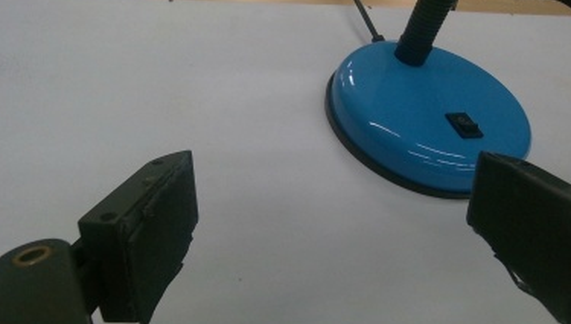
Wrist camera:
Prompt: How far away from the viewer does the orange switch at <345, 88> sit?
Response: I don't see the orange switch anywhere in the frame.

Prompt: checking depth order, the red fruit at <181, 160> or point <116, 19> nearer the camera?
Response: I can't answer that: there isn't a red fruit in the photo.

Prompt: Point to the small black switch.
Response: <463, 123>

